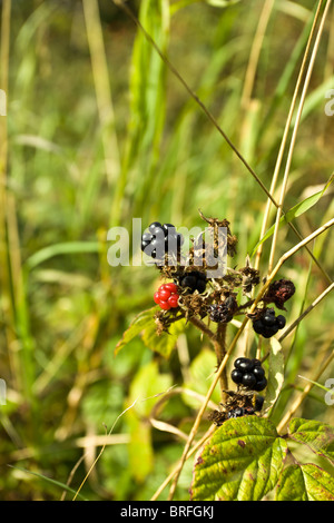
For this image, determine the depth of the bramble stem at [220, 355]. Use mm. Reply in plain English.
Measured from the camera, the bramble stem at [220, 355] is 302 mm away.
Tell me how wide the bramble stem at [220, 355] is. Use mm. Reply in plain English.
In reality, the bramble stem at [220, 355] is 4 mm wide.
From where this photo was taken, how far away is the shiny black berry at [248, 374], in mm? Reply in plain English.
The distance from the camera to the shiny black berry at [248, 374] is 289 mm.
